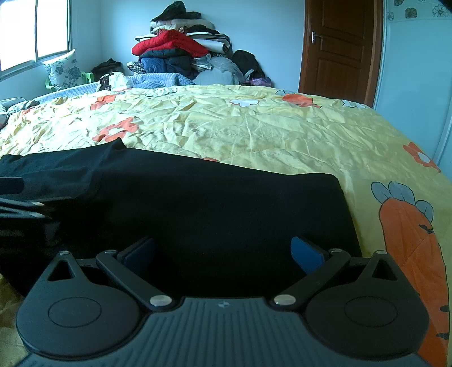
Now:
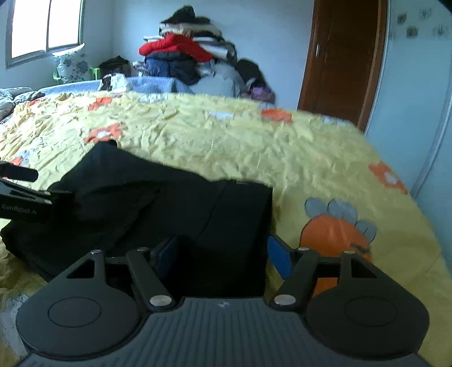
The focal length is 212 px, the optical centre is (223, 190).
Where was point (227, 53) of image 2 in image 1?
[222, 46]
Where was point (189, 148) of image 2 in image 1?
[226, 137]
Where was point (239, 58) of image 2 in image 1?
[234, 50]
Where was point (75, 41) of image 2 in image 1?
[65, 48]
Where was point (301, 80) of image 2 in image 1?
[299, 67]
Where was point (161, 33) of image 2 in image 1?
[153, 31]
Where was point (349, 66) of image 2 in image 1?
[346, 51]
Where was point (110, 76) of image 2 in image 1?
[108, 76]
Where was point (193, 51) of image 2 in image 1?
[188, 46]
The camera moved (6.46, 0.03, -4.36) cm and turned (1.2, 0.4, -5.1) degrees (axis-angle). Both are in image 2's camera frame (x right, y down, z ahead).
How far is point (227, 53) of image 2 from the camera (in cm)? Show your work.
Match in image 1: (222, 46)
Lens distortion: too large to triangulate
Estimated depth ≈ 174.3 cm
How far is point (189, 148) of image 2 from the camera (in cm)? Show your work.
Match in image 1: (226, 137)
Lens distortion: small
Corrected for the turn = (226, 137) rotated by (-1.2, -0.4, 5.1) degrees = (229, 142)
Parallax in x = 229 - 189 = 40 px
Pixels from centre = 229 - 223 = 6 px
Depth = (focal length × move right - pixels from centre × move ahead) / parallax = (212 × 6.46 - 6 × (-4.36)) / 40 = (1369.52 - (-26.16)) / 40 = 1395.68 / 40 = 34.9 cm
